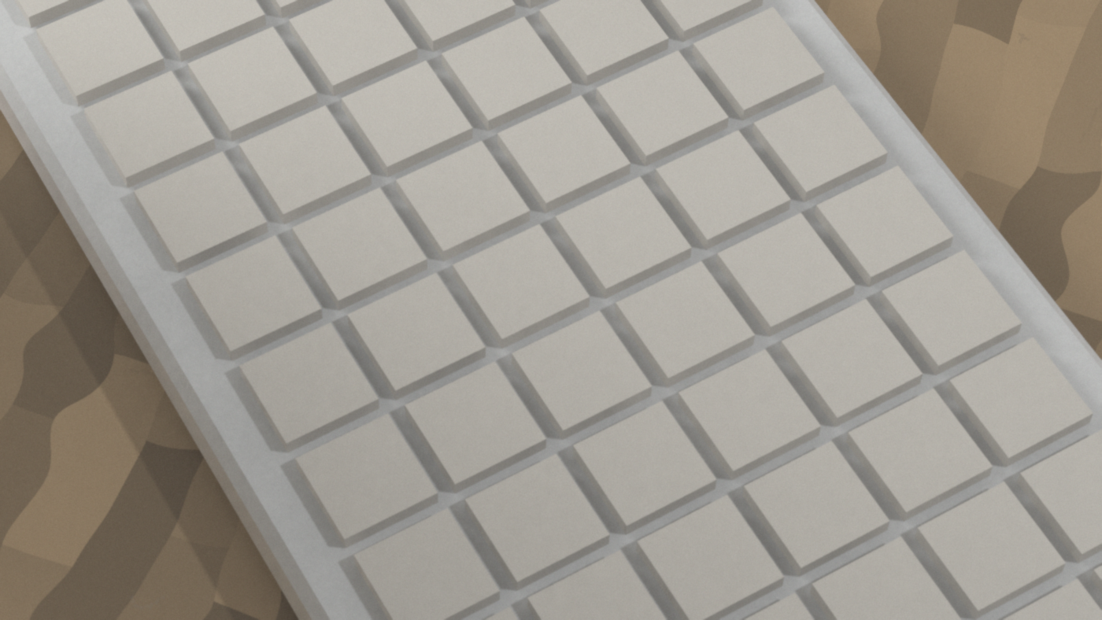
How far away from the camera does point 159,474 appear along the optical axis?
434 millimetres

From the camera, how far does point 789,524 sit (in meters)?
0.412

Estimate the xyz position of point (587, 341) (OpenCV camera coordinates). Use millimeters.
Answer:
(6, 5, 428)

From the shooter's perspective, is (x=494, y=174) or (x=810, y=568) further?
(x=494, y=174)

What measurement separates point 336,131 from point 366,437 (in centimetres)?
5.8

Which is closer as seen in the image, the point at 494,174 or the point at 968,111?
the point at 494,174

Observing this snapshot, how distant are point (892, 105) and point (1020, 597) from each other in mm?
93

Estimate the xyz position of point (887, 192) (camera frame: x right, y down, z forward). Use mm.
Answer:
(55, -19, 444)

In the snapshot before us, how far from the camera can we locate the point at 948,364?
42.9 cm

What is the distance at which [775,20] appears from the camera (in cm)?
46.3

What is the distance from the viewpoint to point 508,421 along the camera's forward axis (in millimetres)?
420

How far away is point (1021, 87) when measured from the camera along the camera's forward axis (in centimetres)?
47.8

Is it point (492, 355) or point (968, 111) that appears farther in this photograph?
point (968, 111)

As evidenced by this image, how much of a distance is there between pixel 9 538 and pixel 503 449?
7.9 cm

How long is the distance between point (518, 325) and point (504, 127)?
0.134ft

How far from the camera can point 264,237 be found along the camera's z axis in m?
0.441

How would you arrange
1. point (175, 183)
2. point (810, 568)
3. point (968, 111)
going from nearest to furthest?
point (810, 568), point (175, 183), point (968, 111)

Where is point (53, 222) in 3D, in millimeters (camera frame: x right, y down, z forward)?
(-84, -15, 459)

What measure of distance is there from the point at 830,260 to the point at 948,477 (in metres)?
0.043

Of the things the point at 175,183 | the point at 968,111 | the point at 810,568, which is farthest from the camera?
the point at 968,111

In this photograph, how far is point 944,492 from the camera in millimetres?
415

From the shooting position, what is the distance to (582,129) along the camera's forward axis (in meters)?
0.450

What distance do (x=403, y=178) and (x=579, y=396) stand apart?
0.164 ft
